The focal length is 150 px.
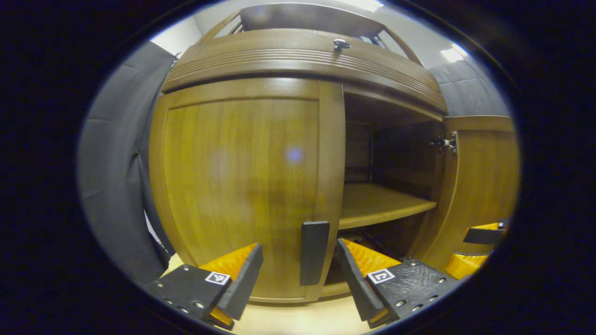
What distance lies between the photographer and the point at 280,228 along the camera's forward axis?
18.6cm

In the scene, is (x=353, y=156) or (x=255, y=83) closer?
(x=255, y=83)

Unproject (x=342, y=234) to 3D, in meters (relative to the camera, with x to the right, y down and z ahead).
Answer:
(0.204, 0.332, 0.600)

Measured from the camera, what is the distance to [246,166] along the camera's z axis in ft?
0.559

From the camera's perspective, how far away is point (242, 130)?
0.163 m

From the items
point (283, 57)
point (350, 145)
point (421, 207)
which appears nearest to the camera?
point (283, 57)

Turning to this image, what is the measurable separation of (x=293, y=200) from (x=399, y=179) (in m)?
0.377

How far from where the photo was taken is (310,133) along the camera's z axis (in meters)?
0.172

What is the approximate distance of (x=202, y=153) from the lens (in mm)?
161

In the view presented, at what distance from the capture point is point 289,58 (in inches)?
6.04

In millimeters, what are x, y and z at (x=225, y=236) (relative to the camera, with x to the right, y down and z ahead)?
(-106, 111, 181)

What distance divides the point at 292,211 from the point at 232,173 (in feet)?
0.306

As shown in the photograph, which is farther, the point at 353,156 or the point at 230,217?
the point at 353,156

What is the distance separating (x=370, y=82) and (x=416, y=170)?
0.292 meters

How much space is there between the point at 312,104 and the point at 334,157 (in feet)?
0.261

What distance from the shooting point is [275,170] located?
0.572ft

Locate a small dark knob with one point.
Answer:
(340, 44)

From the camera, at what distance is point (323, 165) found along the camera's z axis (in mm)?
178
